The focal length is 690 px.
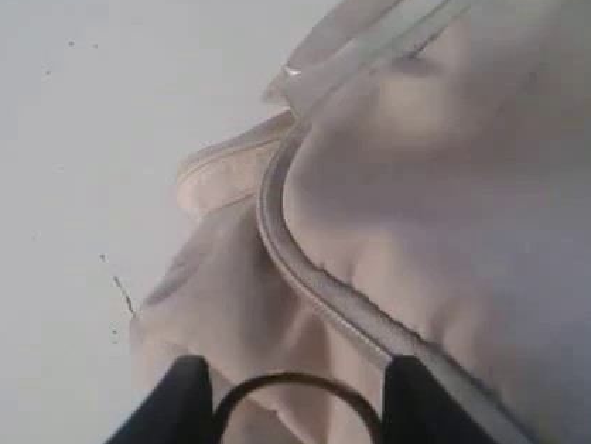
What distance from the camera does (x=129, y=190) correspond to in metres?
0.378

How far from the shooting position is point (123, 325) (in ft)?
1.158

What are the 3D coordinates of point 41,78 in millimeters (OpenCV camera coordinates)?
(-150, -85, 412)

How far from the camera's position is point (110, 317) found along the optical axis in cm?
35.6

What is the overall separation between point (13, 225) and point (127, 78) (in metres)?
0.105

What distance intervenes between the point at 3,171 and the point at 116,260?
91 mm

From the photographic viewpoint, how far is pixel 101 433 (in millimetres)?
336

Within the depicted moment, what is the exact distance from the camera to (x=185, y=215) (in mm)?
368

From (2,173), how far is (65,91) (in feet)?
0.195

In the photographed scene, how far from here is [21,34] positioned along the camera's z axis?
42.5 centimetres

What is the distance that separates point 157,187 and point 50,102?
0.090 meters

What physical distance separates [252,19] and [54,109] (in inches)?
4.95

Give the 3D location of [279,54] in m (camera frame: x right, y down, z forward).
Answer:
(-0.009, -0.093, 0.384)

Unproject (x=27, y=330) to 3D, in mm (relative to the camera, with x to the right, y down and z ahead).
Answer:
(-138, 56, 360)

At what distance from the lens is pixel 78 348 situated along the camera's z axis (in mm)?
353

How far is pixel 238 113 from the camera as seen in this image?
1.247 feet

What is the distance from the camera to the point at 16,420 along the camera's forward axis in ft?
1.132

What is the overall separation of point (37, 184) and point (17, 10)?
121 mm
